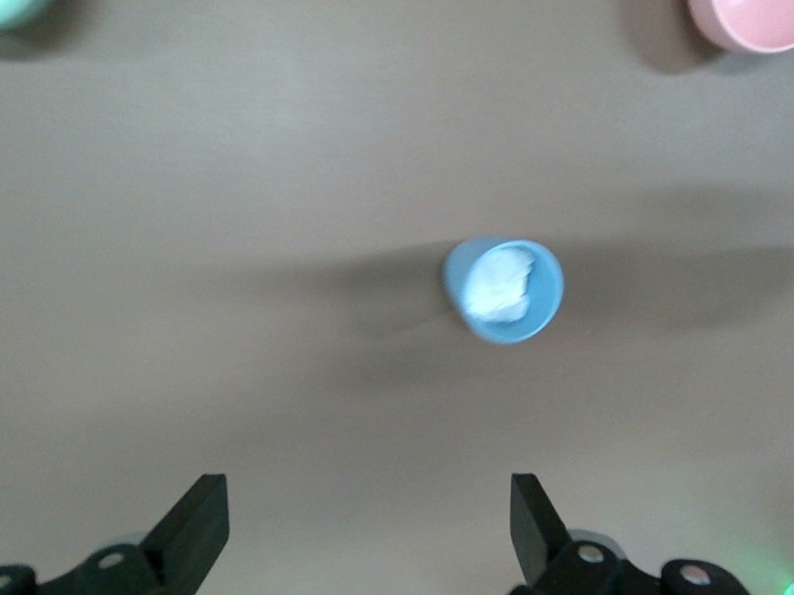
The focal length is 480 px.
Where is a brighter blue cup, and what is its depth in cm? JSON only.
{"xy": [544, 282], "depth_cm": 40.7}
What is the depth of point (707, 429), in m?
0.56
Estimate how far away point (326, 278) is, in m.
0.44
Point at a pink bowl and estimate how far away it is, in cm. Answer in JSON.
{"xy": [742, 25], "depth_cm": 42.7}
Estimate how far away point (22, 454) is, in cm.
43.0
